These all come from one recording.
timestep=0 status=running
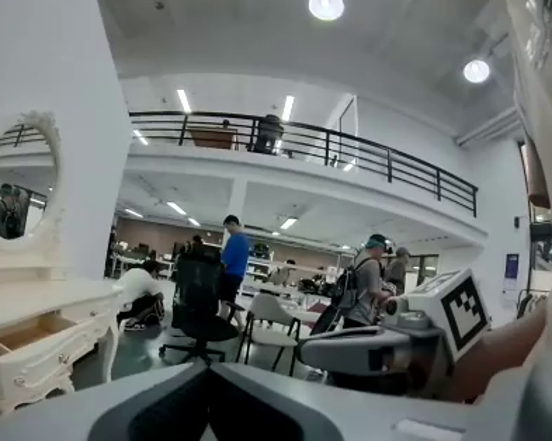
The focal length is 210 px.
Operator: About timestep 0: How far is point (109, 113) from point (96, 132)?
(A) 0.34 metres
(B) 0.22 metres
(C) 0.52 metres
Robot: B
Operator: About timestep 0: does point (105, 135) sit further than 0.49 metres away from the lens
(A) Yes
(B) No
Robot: A
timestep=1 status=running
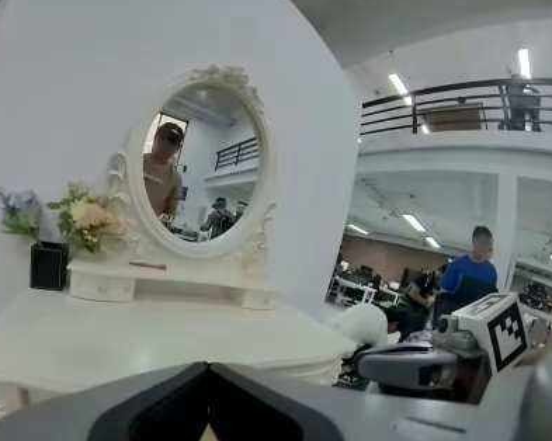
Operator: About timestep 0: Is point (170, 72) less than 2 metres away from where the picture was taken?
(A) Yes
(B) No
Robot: B
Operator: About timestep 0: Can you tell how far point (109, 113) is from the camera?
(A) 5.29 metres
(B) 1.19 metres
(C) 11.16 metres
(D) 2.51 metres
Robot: B
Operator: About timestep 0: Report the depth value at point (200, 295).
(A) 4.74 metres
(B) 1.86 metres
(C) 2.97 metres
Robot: B
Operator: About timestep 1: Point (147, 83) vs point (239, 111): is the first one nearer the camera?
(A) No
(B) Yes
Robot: B
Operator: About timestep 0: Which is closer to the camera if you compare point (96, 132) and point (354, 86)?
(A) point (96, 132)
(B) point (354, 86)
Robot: A
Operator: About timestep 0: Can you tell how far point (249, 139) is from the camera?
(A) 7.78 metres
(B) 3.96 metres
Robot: B
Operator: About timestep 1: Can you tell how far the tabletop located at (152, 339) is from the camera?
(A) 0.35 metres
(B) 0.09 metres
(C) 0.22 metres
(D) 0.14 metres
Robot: A
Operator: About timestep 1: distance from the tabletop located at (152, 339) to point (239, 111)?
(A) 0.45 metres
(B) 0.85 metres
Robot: B
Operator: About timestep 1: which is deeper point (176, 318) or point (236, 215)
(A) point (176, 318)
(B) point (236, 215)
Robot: B
